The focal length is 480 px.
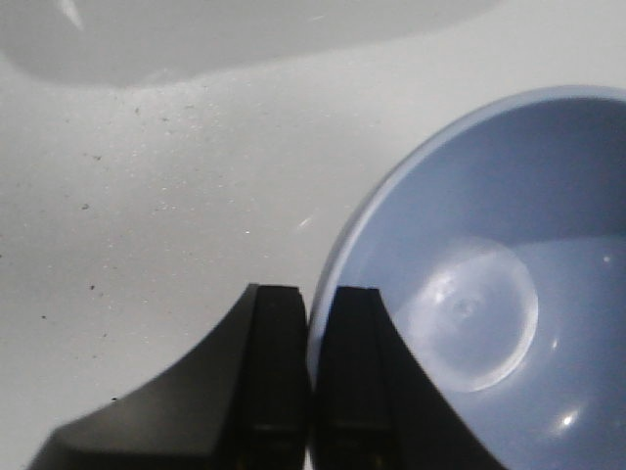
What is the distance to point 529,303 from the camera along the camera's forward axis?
165 millimetres

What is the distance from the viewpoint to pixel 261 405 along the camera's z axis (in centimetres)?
7.6

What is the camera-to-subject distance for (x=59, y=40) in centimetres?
22.5

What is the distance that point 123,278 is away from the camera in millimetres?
220

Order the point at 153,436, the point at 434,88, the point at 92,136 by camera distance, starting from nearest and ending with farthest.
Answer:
the point at 153,436 < the point at 92,136 < the point at 434,88

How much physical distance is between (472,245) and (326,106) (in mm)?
112

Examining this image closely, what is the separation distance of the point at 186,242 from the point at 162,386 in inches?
6.07

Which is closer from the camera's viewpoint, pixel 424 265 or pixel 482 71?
pixel 424 265

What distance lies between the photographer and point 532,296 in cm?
16.5

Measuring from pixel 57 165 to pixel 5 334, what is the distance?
0.077 meters

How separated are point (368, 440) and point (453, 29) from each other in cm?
22.8

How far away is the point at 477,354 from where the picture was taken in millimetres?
164

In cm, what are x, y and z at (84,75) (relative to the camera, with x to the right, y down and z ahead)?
(-10.7, -6.4, 22.5)

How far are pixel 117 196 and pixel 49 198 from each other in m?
0.029

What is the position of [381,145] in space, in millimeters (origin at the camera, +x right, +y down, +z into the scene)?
(34, -34, 240)

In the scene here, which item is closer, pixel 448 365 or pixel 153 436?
pixel 153 436

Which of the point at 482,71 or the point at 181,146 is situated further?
the point at 482,71

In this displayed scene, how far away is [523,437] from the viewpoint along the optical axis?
0.515 ft

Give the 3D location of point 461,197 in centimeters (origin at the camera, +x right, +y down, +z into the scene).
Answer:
(4.4, -0.5, 14.4)

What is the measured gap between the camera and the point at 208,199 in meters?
0.227

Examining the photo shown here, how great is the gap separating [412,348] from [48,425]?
0.539 feet

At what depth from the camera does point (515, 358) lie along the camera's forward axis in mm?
165

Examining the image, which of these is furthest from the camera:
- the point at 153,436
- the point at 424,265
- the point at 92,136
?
the point at 92,136
